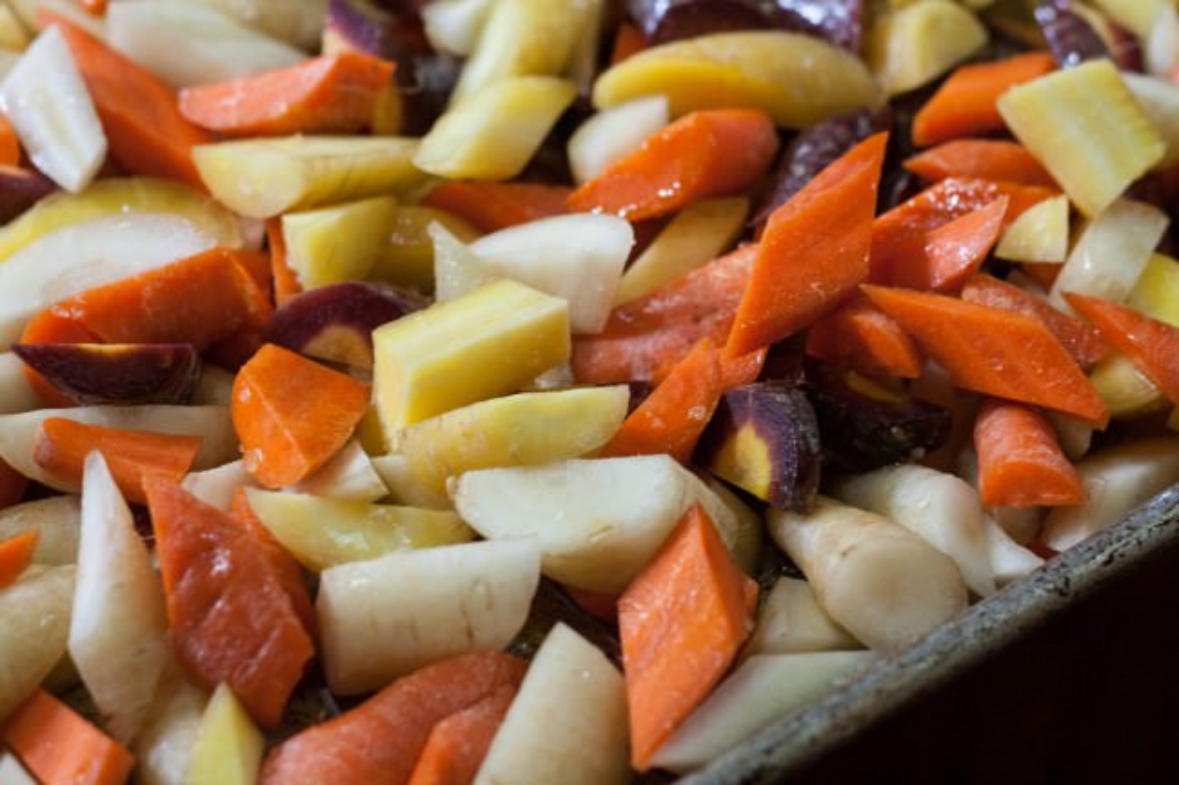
<question>How long is the diagonal cut carrot stick at [994, 351] in actual size in cm?</question>
<answer>4.6 centimetres.</answer>
<question>longest dimension the cream colored vegetable chunk at [747, 75]
Report lengths in cm.</question>
<answer>5.5 centimetres.</answer>
<question>Before I do anything, I need to know how wide the diagonal cut carrot stick at [994, 351] is. Report lengths in cm.</question>
<answer>1.5 centimetres.</answer>
<question>How wide should I open the fingers to get around the white parsnip piece at [871, 573] in cm?</question>
<answer>1.8 centimetres.</answer>
